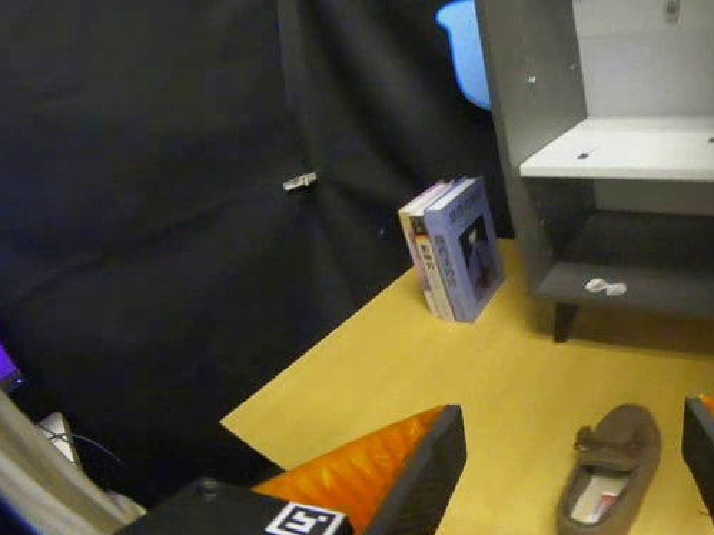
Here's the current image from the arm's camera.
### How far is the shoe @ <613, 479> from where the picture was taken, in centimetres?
39.0 centimetres.

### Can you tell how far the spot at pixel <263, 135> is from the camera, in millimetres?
1099 millimetres.

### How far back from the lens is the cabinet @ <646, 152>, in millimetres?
446 millimetres.

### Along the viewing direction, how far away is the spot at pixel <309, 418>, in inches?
27.2 inches.

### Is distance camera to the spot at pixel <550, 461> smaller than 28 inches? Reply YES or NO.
YES.

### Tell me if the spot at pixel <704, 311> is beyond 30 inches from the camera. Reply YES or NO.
NO.

